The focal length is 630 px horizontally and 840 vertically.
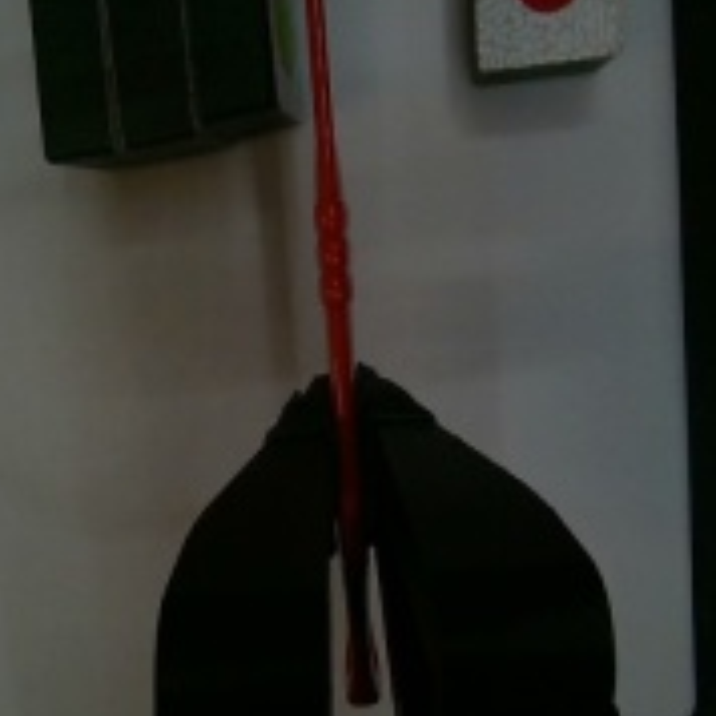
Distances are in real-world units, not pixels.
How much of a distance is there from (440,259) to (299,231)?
4.6cm

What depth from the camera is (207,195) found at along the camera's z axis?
8.02 inches

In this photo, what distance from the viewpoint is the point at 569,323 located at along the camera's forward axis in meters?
0.201

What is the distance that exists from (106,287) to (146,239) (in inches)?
0.77

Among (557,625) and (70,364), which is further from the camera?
(70,364)

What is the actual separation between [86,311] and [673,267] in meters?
0.190

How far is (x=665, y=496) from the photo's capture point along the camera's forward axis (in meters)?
0.206

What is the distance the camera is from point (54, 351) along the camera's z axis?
21.5 centimetres

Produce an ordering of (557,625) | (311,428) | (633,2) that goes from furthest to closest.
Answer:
(633,2) > (311,428) > (557,625)

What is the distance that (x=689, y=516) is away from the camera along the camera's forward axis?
206 millimetres

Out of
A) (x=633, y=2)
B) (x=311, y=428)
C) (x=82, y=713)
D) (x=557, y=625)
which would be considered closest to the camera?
(x=557, y=625)

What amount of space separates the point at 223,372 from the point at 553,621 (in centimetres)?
15.5

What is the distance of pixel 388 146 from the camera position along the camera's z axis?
197mm

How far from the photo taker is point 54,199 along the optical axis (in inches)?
8.14

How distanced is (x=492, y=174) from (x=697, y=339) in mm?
73

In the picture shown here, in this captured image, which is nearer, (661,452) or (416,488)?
(416,488)

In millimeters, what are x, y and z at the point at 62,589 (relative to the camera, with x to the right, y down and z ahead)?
(-111, 65, 228)

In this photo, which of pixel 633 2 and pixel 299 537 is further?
pixel 633 2

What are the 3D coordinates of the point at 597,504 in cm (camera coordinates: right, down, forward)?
(7.7, 3.6, 20.8)

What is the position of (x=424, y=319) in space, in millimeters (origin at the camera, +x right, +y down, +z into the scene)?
(21, -9, 204)

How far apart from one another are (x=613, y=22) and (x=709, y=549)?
12.7 centimetres

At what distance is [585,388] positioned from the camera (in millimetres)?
203

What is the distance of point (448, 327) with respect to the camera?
0.204 m
